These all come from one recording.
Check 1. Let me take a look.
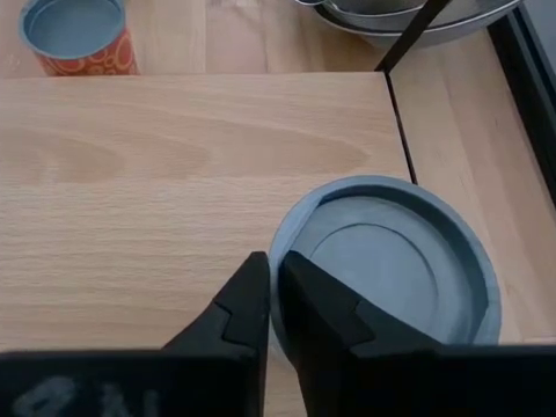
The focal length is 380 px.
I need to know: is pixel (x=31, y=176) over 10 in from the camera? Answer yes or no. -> no
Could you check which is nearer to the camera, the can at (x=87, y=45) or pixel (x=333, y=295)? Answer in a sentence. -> Out of the can at (x=87, y=45) and pixel (x=333, y=295), closest to the camera is pixel (x=333, y=295).
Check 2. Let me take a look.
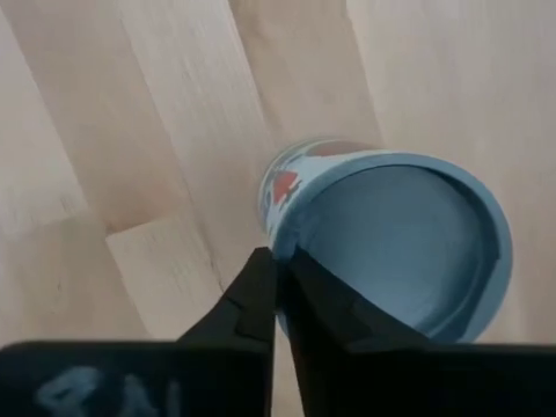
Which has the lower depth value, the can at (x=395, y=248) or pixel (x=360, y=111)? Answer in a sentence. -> Measured from the camera, the closer of the can at (x=395, y=248) and pixel (x=360, y=111) is the can at (x=395, y=248).
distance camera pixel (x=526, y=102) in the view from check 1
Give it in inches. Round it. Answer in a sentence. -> As far as I can tell, pixel (x=526, y=102) in the view from check 1 is 12 in from the camera.
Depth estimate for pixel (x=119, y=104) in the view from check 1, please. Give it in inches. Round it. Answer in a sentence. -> As far as I can tell, pixel (x=119, y=104) in the view from check 1 is 8 in from the camera.
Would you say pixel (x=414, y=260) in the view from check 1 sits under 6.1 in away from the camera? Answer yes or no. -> yes
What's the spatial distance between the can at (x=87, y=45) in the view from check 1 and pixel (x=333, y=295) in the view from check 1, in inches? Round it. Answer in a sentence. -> The distance of the can at (x=87, y=45) in the view from check 1 from pixel (x=333, y=295) in the view from check 1 is about 9 in.
